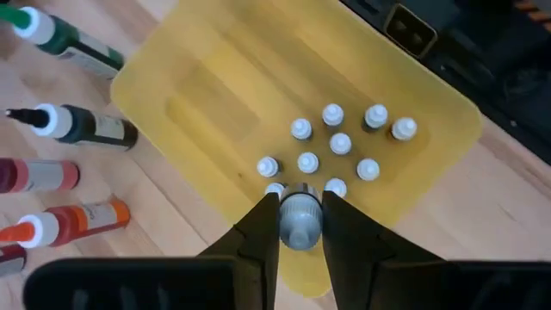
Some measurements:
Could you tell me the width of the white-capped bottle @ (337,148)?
2cm
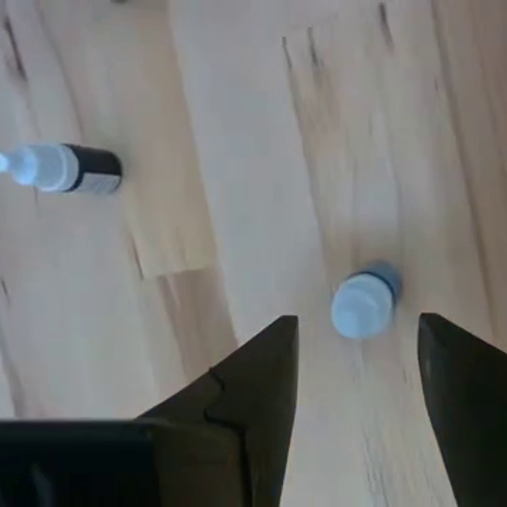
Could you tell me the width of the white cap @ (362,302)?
2cm
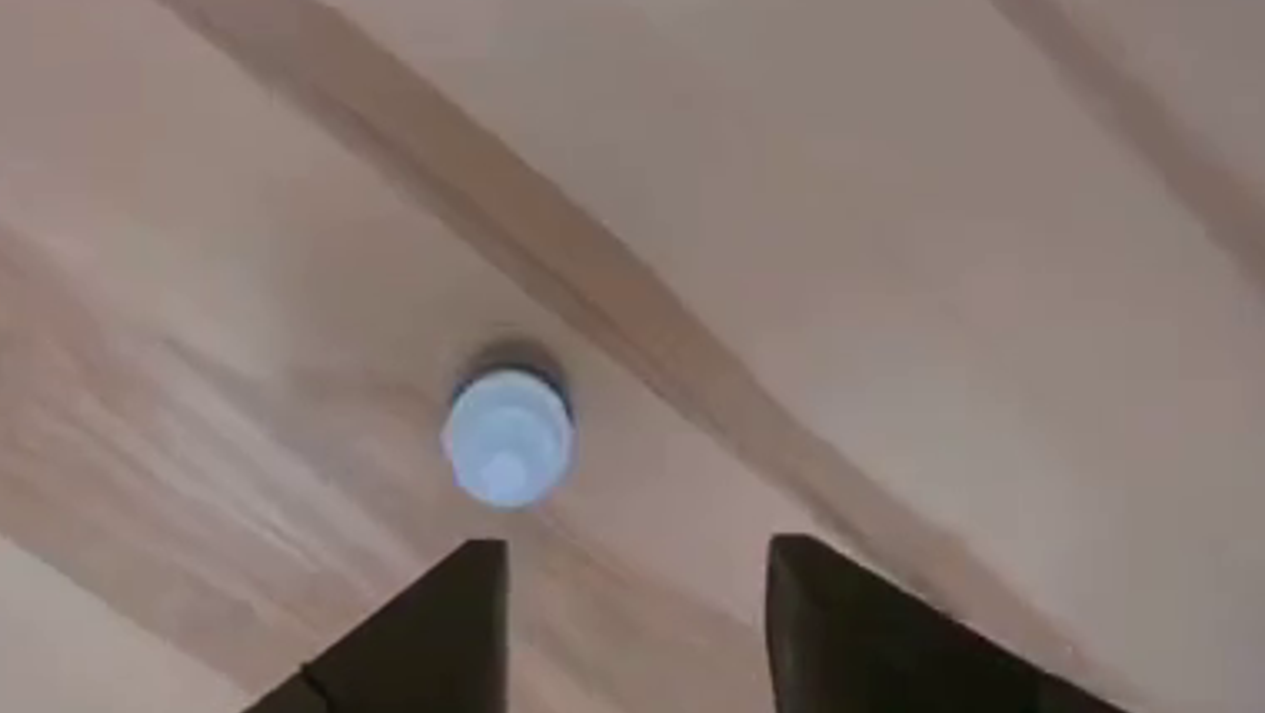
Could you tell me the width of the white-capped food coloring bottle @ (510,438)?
2cm
